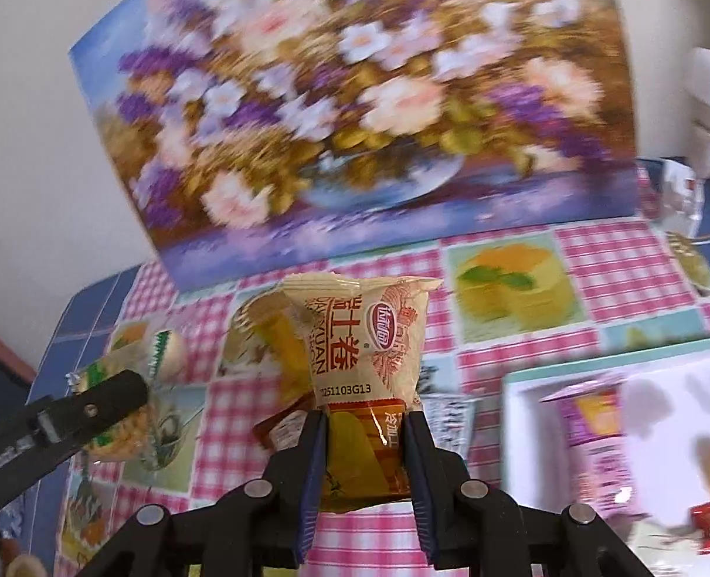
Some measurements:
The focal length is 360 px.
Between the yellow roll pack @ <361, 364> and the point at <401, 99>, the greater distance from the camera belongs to the point at <401, 99>.
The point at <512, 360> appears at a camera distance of 262 mm.
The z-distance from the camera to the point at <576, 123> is 275 mm.
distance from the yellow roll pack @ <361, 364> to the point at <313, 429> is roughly 28 mm
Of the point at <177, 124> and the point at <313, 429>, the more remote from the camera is the point at <177, 124>.
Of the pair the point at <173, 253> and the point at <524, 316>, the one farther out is the point at <173, 253>.
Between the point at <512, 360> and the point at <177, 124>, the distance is 404 mm.
